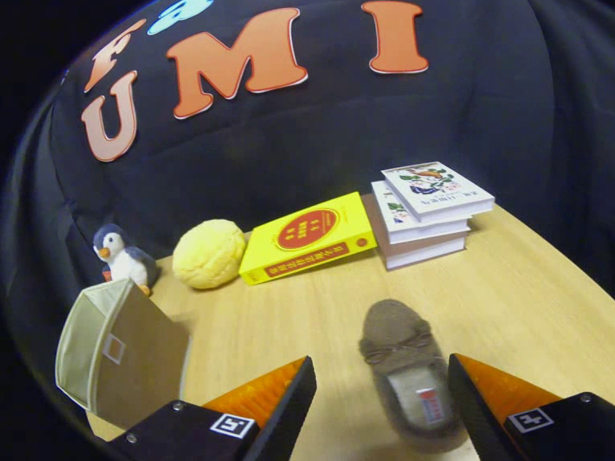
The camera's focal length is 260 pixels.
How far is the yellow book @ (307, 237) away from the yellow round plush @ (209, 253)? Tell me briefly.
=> Approximately 0.190 m.
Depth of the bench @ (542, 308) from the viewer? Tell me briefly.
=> Close to 0.227 m.
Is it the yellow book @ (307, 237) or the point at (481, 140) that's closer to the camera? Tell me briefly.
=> Going with the yellow book @ (307, 237).
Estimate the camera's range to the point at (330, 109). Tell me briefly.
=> 0.589 m or so.
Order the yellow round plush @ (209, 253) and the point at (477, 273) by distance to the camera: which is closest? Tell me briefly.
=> the point at (477, 273)
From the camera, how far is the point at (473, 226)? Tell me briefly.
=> 0.448 m.
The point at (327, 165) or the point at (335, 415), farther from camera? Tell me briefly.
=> The point at (327, 165).
